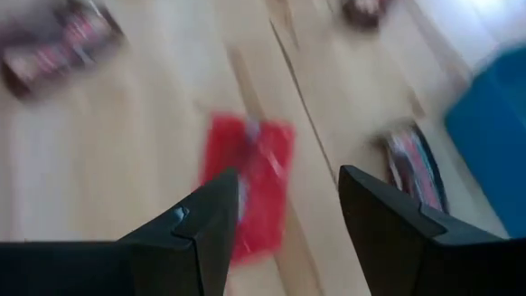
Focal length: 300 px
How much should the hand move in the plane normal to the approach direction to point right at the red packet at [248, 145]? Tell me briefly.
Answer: Go 2.6 cm to the left and 2.9 cm down.
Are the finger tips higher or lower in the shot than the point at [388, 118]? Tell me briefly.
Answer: In the shot, the finger tips appear lower than the point at [388, 118].
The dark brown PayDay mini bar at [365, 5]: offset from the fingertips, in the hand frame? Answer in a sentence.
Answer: The move that takes the tool tip to the dark brown PayDay mini bar at [365, 5], in its own frame, is 6.7 cm to the right, 6.7 cm up and 16.3 cm forward.
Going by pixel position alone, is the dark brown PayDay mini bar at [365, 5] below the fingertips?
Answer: No.
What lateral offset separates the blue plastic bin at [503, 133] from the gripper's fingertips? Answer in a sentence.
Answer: Centering the tool tip on the blue plastic bin at [503, 133] calls for a sideways translation of 12.2 cm to the right.
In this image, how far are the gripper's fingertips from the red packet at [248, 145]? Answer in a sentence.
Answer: The distance separating the red packet at [248, 145] from the fingertips is 10.9 cm.
